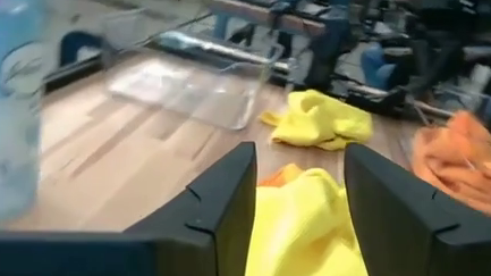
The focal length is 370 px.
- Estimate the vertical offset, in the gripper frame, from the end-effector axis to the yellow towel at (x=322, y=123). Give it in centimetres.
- 16.6 centimetres down.
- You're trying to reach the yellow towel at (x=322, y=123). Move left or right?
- Right.
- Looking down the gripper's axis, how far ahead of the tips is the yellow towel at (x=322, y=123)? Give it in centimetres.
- 40.3 centimetres.
